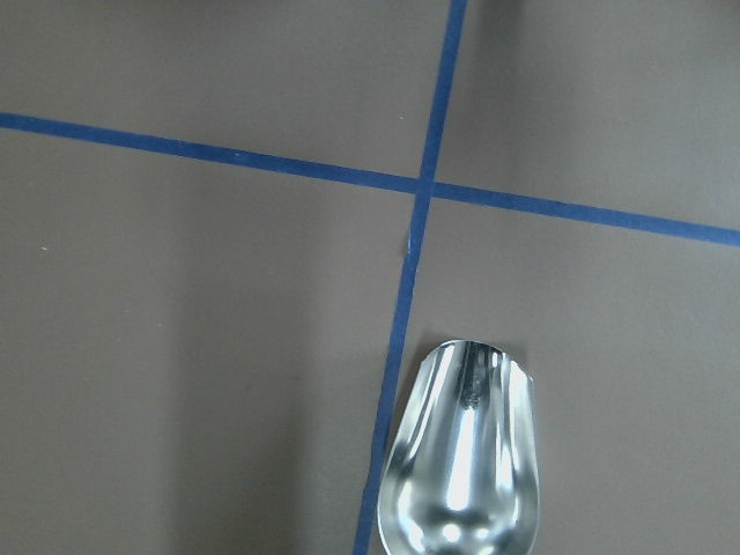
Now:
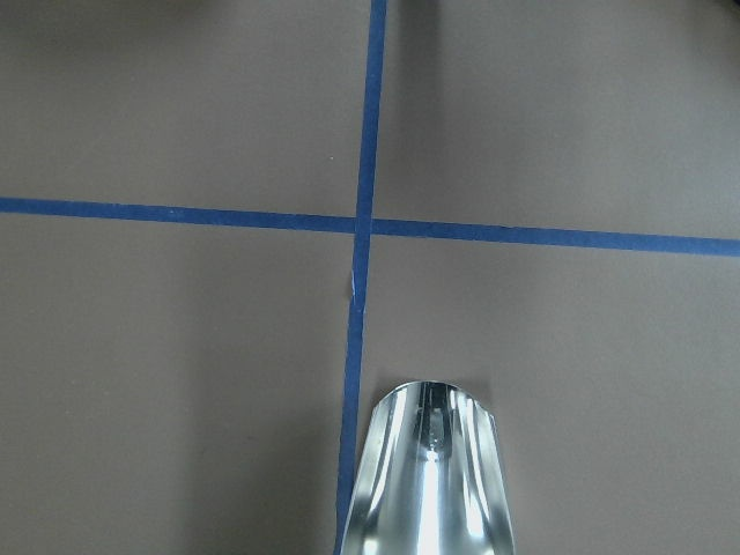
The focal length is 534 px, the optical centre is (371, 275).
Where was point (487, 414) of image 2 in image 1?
[526, 377]
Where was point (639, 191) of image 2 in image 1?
[691, 181]
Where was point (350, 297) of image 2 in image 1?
[405, 255]
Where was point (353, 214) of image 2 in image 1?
[416, 175]
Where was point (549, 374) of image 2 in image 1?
[584, 345]
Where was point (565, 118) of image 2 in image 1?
[631, 103]
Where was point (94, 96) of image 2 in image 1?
[167, 28]
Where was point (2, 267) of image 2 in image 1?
[62, 192]
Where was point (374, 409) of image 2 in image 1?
[421, 362]
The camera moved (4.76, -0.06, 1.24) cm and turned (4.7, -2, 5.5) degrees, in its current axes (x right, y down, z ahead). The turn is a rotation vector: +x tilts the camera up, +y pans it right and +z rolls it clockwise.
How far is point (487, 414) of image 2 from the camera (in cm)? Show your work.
In image 1: (526, 377)
Lens distortion: small
Without the rotation = (526, 377) rotated by (-4.7, 2, -5.5) degrees = (561, 408)
Shift in x = 561 - 487 = 74 px
Pixels from centre = 561 - 371 = 190 px
Depth = (focal length × move right - pixels from centre × move ahead) / shift = (534 × 4.76 - 190 × 1.24) / 74 = (2541.84 - 235.6) / 74 = 2306.24 / 74 = 31.2 cm
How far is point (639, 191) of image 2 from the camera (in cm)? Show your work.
In image 1: (691, 181)
Lens distortion: small
Without the rotation = (691, 181) rotated by (-4.7, 2, -5.5) degrees = (704, 193)
Shift in x = 704 - 639 = 65 px
Pixels from centre = 704 - 371 = 333 px
Depth = (focal length × move right - pixels from centre × move ahead) / shift = (534 × 4.76 - 333 × 1.24) / 65 = (2541.84 - 412.92) / 65 = 2128.92 / 65 = 32.8 cm
